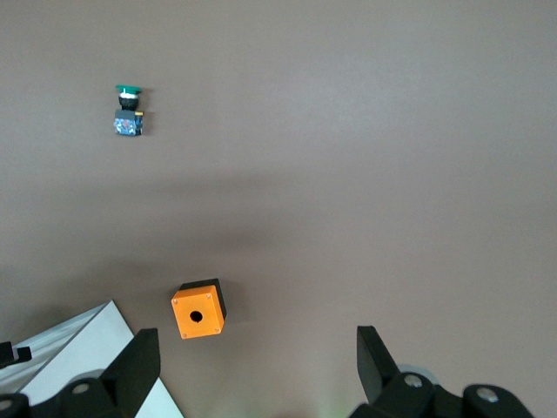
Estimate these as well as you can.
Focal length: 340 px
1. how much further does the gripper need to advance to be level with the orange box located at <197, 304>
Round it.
0.40 m.
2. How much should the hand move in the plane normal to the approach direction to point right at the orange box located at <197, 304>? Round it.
Left by 0.13 m, then down by 0.15 m.
